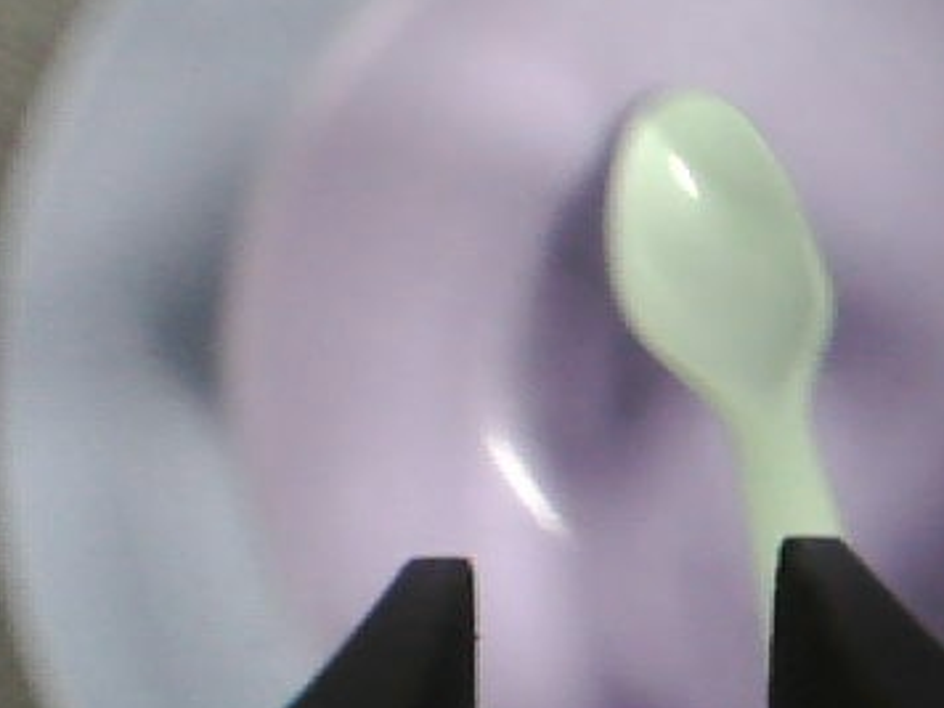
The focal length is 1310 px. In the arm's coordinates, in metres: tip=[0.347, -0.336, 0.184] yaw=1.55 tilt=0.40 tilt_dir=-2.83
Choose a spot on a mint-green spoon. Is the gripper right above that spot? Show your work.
Mint-green spoon: pixel (719, 282)
Spot straight below the gripper: (687, 494)
Error right in the picture ≈ 0.005 m
Error up in the picture ≈ 0.034 m
Picture right, in the arm's axes = (cos(yaw), sin(yaw)) = (cos(1.55), sin(1.55)) = (0.021, 1.000)
Picture up, in the arm's axes = (-sin(yaw), cos(yaw)) = (-1.000, 0.021)
Move = error right · picture right + error up · picture up = 0.005 · (0.021, 1.000) + 0.034 · (-1.000, 0.021) = (-0.034, 0.006) m
Target = tip + move = (0.347, -0.336) + (-0.034, 0.006) = (0.313, -0.330) m
Length of the move = √((-0.034)² + 0.006²) = 0.035 m
Lined up (within 0.02 m)? 0.035 ≥ 0.02, so no
